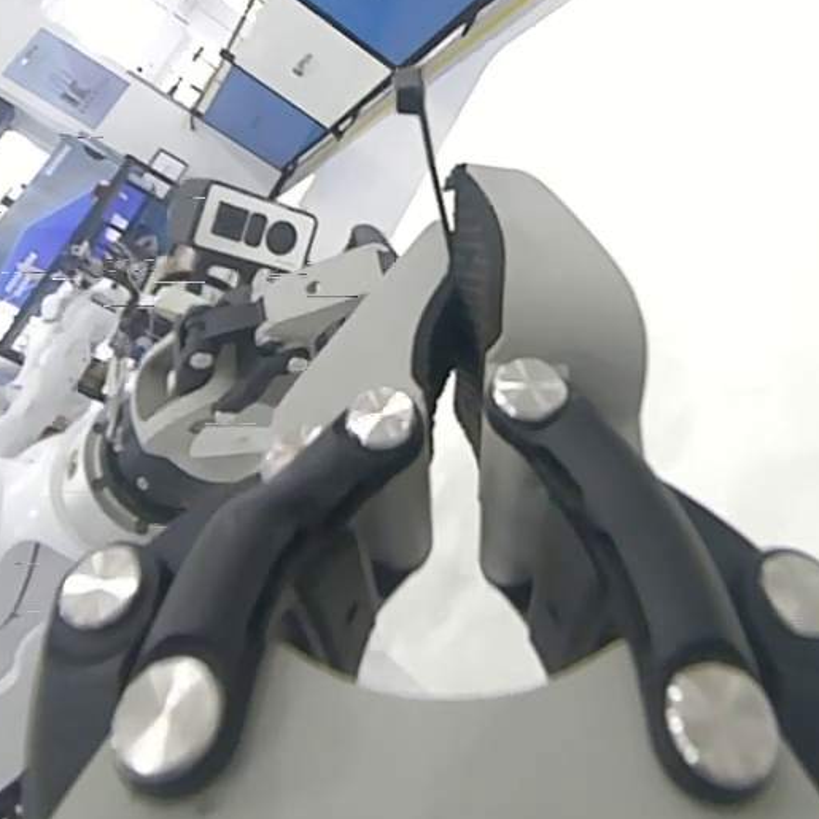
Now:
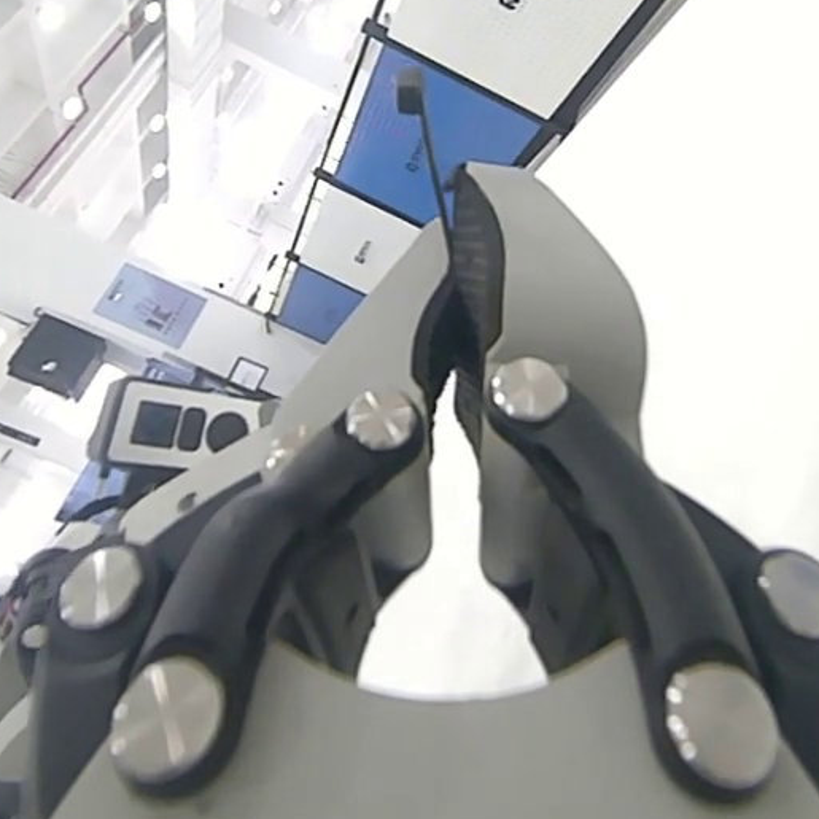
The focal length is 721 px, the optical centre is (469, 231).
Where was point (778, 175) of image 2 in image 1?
[759, 106]
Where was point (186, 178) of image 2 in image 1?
out of view
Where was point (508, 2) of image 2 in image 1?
out of view
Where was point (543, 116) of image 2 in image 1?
out of view
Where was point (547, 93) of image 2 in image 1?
out of view
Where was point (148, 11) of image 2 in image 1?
out of view
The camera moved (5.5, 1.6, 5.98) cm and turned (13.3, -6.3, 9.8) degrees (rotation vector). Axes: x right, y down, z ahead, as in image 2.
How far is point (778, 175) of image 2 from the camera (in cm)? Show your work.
Match in image 1: (759, 106)
Lens distortion: small
Without the rotation = (759, 106) rotated by (-13.3, 6.3, -9.8) degrees = (836, 216)
Disparity in x = 836 - 778 = 58 px
Pixels from centre = 836 - 469 = 367 px
Depth = (focal length × move right - pixels from centre × move ahead) / disparity = (721 × 5.5 - 367 × 5.98) / 58 = (3965.5 - 2194.66) / 58 = 1770.84 / 58 = 30.5 cm
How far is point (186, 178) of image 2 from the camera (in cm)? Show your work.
Match in image 1: out of view, so can't triangulate
Estimated depth ≈ 795.4 cm
